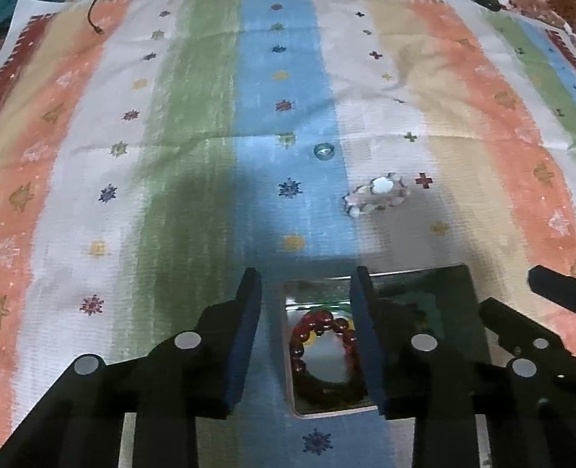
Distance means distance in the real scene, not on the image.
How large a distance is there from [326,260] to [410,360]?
22.6cm

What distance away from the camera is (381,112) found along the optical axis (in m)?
0.374

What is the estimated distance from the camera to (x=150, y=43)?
42.6 cm

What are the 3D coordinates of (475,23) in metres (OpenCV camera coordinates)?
(0.374, -0.411, 0.507)

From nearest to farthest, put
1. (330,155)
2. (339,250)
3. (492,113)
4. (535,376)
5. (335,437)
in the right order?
(535,376) → (335,437) → (339,250) → (330,155) → (492,113)

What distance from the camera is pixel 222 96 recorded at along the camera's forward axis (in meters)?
0.383

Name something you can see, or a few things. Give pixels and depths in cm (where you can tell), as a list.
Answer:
- dark red round-bead bracelet [327,351]
- shallow rectangular metal tin [444,282]: 25.2 cm

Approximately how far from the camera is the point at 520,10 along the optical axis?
0.570 meters

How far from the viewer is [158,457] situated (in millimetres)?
49

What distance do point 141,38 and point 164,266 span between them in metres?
0.377

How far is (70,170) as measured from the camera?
0.325 meters

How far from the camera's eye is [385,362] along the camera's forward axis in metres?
0.077

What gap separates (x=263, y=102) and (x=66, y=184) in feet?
0.814

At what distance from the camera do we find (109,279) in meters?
0.277

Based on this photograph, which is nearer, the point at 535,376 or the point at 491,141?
the point at 535,376

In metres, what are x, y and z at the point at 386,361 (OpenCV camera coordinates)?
(0.023, 0.032, 0.077)

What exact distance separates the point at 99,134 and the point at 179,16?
0.268m

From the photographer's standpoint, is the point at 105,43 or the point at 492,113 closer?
the point at 492,113
